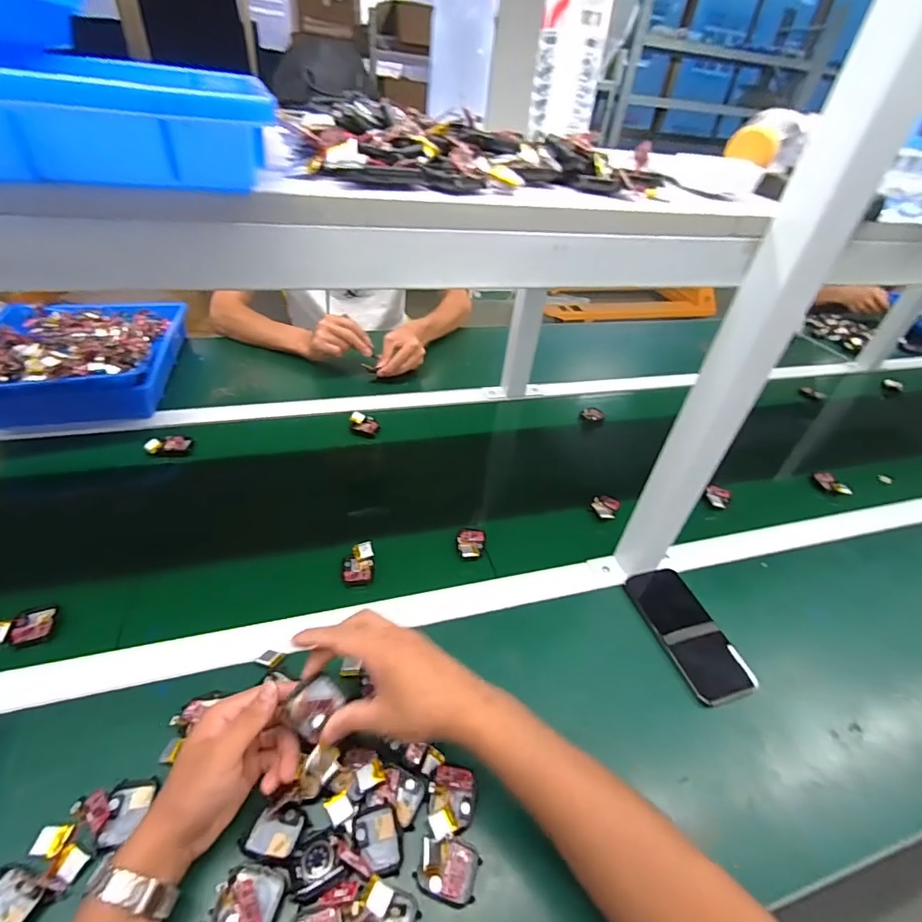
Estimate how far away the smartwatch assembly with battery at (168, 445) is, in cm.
71.5
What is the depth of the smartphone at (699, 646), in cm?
54.5
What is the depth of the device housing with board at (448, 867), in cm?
36.2
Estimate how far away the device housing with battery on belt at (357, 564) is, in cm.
57.5
